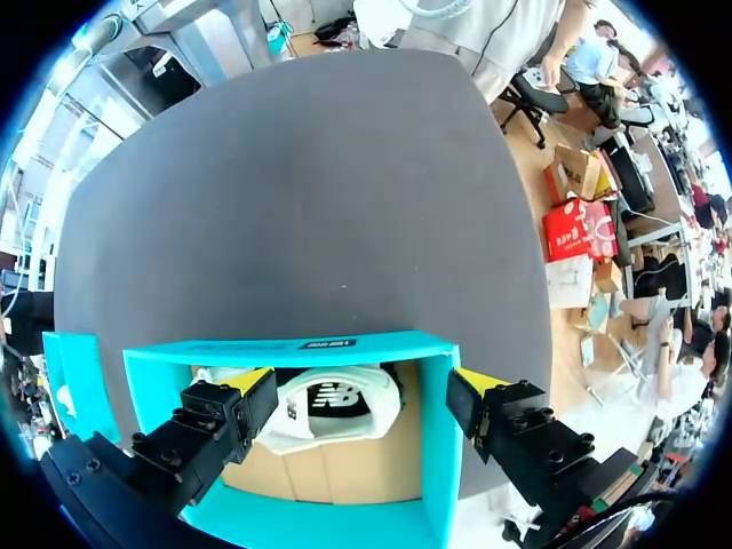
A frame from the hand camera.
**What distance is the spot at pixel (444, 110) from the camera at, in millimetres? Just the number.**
360

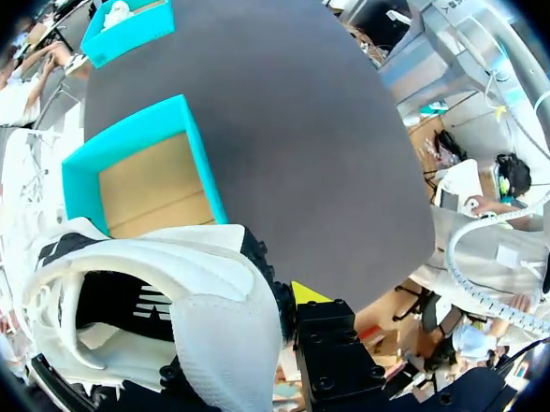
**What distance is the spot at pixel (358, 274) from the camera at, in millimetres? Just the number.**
474

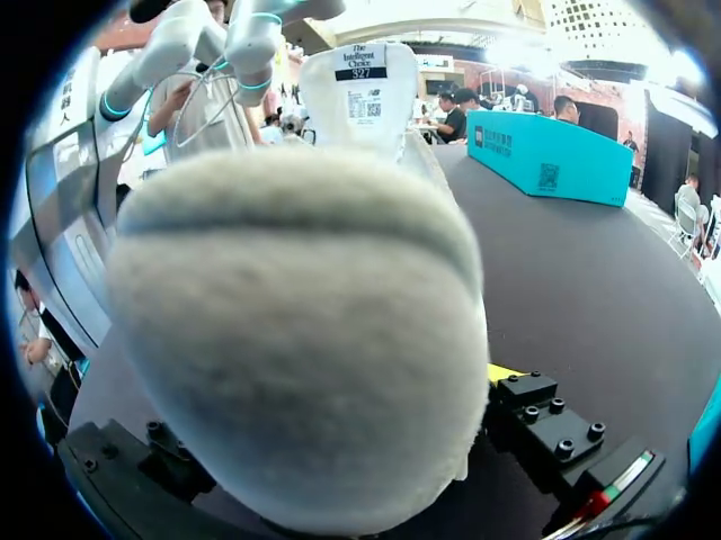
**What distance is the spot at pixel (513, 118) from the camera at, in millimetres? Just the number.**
300

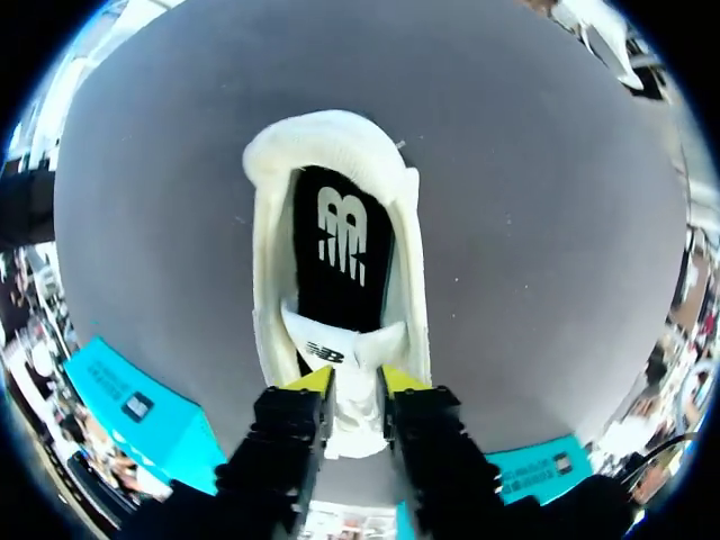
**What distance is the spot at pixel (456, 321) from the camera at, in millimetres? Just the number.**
198

